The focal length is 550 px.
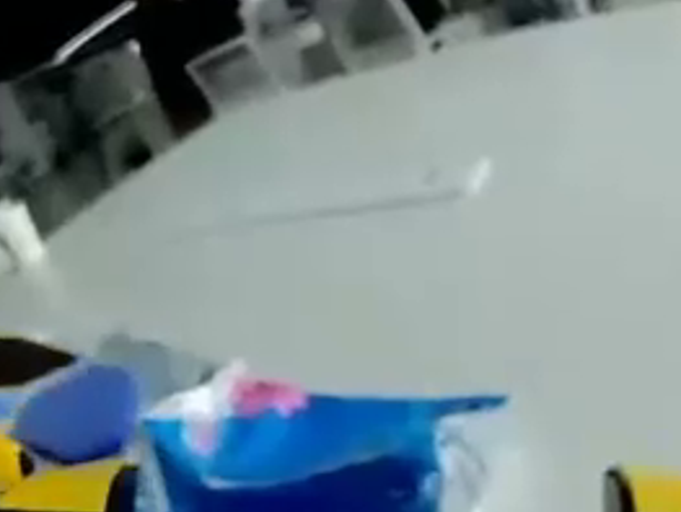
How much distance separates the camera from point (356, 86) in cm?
91.2

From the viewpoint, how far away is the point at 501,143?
43.2cm

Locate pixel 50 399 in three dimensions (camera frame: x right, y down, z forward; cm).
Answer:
(-18.9, 9.5, 31.3)

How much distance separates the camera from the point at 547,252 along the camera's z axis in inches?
10.88

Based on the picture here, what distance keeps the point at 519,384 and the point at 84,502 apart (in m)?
0.17

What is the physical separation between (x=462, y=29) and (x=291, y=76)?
106.2 centimetres

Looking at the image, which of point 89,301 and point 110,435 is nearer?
point 110,435

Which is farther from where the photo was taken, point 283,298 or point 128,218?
point 128,218

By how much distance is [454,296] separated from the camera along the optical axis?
27.6 centimetres

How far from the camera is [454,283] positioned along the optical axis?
28.5 cm

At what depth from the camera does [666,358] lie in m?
0.18

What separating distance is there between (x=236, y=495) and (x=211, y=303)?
8.36 inches

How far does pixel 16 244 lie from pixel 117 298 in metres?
0.38

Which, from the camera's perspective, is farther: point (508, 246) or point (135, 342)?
point (135, 342)

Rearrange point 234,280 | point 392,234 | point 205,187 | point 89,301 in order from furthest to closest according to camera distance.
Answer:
point 205,187
point 89,301
point 234,280
point 392,234

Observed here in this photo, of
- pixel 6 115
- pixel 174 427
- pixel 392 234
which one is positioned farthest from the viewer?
pixel 6 115

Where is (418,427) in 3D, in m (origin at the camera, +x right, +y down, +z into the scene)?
(0.022, 0.050, 0.151)

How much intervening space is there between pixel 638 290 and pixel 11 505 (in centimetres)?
24.1

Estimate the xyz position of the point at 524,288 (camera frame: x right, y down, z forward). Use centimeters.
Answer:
(9.0, 1.6, 25.9)

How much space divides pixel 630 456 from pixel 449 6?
9.042 ft

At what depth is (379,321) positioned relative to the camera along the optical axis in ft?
0.93

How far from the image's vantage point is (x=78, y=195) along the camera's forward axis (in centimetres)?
432.1

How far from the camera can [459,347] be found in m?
0.24
